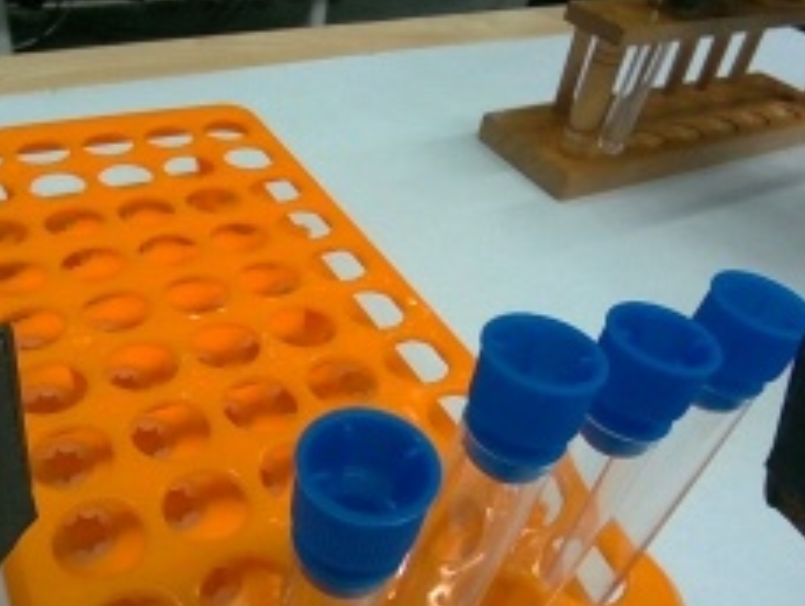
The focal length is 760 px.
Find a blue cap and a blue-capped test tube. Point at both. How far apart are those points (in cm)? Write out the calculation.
Blue cap: pixel (365, 457), depth ≈ 8.7 cm
Blue-capped test tube: pixel (663, 352), depth ≈ 10.9 cm
Offset across the image ≈ 4.5 cm
Depth offset = 10.9 - 8.7 = 2.2 cm
Straight-line distance = √(offset across the image² + depth offset²) = √(4.5² + 2.2²) = 5.0 cm
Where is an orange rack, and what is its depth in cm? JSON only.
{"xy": [141, 236], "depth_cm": 23.1}
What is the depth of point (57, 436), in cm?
16.9
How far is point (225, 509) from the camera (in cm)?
16.4
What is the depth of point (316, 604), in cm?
9.1
